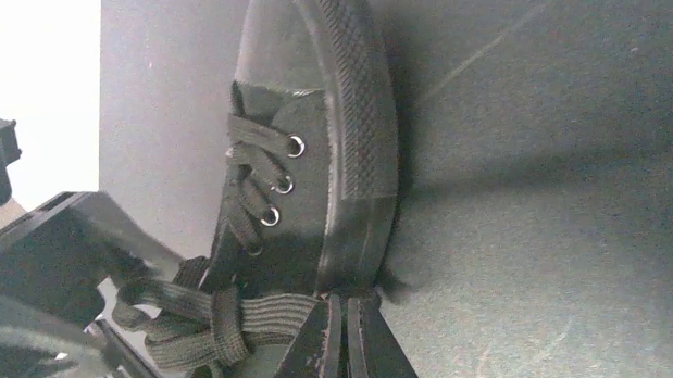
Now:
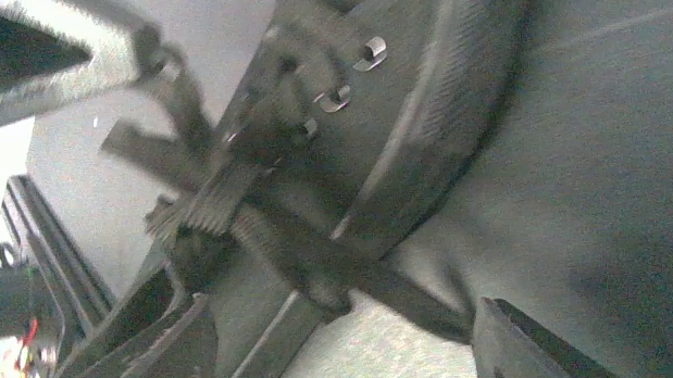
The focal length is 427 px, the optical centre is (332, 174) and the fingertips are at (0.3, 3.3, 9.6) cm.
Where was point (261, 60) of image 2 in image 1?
[229, 173]
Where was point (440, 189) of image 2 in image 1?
[389, 219]
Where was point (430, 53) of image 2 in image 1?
[332, 133]
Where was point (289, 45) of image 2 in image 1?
[242, 157]
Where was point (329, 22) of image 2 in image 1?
[262, 132]
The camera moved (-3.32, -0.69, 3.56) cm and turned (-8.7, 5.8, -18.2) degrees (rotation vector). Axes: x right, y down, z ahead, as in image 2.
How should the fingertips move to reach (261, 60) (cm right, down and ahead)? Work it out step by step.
Same point in image 1: (229, 173)
Lens distortion: small
Corrected for the turn = (229, 173) rotated by (8.7, -5.8, 18.2) degrees = (197, 67)
Shift in x = 197 − 261 = -64 px
Pixels from centre = 197 − 332 = -135 px
Depth = (focal length × move right − pixels from centre × move ahead) / shift = (427 × (-3.32) − (-135) × 3.56) / (-64) = (-1417.64 − (-480.6)) / (-64) = -937.04 / (-64) = 14.6 cm
Right of the camera = (x − centre x) × depth / focal length = (261 − 332) × 14.6 / 427 = -2.4 cm
Down from the camera = (y − centre y) × depth / focal length = (60 − 174) × 14.6 / 427 = -3.9 cm
Offset = (right, down, depth) − fingertips = (-2.4, -3.9, 14.6) − (0.3, 3.3, 9.6) = (-2.7, -7.2, 5.0) cm
If I closed now, would that point be between the fingertips? no
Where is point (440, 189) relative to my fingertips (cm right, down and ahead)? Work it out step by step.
Same point in image 1: (389, 219)
Lens distortion: small
Corrected for the turn = (389, 219) rotated by (8.7, -5.8, 18.2) degrees = (339, 163)
Shift in x = 339 − 440 = -101 px
Pixels from centre = 339 − 332 = 7 px
Depth = (focal length × move right − pixels from centre × move ahead) / shift = (427 × (-3.32) − 7 × 3.56) / (-101) = (-1417.64 − 24.92) / (-101) = -1442.56 / (-101) = 14.3 cm
Right of the camera = (x − centre x) × depth / focal length = (440 − 332) × 14.3 / 427 = 3.6 cm
Down from the camera = (y − centre y) × depth / focal length = (189 − 174) × 14.3 / 427 = 0.5 cm
Offset = (right, down, depth) − fingertips = (3.6, 0.5, 14.3) − (0.3, 3.3, 9.6) = (3.3, -2.8, 4.7) cm
If I closed now, would that point be between the fingertips? no
